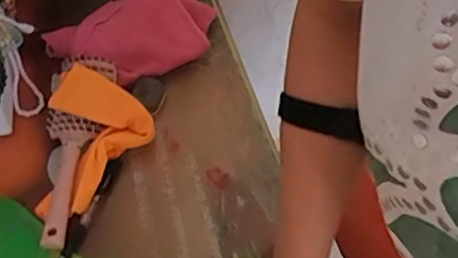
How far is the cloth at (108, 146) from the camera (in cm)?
65.0
